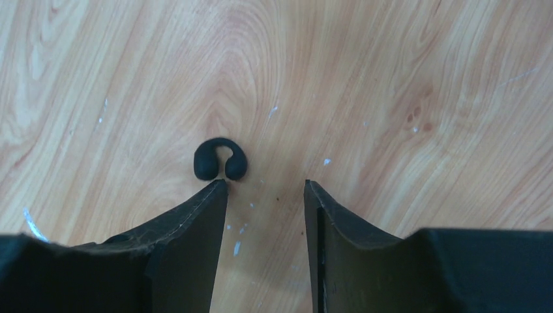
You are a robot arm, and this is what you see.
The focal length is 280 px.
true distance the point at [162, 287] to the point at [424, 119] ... 14.7 centimeters
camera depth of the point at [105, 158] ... 14.8 centimeters
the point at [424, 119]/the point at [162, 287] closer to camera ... the point at [162, 287]
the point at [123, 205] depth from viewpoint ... 15.2 centimeters
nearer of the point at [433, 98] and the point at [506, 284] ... the point at [506, 284]
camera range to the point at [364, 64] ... 14.6 centimeters
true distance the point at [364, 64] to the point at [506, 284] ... 13.3 centimeters
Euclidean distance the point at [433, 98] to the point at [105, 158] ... 17.9 centimeters
